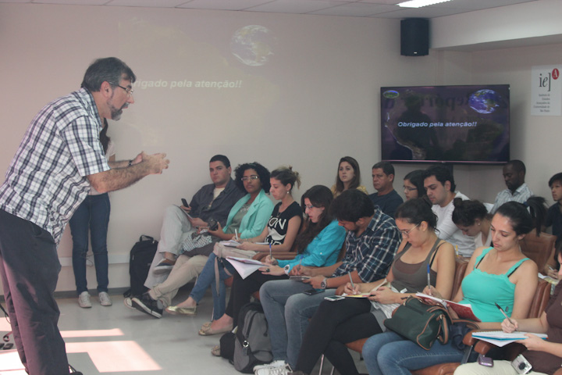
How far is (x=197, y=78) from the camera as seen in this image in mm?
6359

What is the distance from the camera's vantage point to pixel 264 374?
12.5 feet

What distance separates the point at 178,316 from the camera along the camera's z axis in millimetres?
5531

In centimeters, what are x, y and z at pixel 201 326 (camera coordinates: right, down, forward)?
(-66, 115, 510)

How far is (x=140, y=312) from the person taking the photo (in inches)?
225

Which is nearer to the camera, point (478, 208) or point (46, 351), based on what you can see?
point (46, 351)

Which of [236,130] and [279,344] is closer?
[279,344]

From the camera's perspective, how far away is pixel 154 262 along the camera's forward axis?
588 centimetres

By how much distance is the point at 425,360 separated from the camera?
9.84ft

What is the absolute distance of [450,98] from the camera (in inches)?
262

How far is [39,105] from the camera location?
5918mm

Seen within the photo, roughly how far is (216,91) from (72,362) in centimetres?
315

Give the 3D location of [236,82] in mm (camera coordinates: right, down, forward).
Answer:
(-465, -1108, 6496)

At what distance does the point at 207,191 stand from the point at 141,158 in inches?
114

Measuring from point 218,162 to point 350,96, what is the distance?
6.04 feet

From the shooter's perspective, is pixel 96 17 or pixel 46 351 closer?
pixel 46 351

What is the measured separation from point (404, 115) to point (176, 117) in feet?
8.22

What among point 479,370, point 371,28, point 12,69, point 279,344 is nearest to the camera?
point 479,370

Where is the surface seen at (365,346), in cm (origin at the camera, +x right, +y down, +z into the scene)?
(44, 83, 320)

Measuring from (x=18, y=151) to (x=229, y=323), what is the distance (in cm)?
234

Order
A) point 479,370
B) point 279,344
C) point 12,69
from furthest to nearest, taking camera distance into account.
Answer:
point 12,69
point 279,344
point 479,370

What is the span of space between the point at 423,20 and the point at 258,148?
7.71ft

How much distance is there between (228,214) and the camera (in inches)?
236
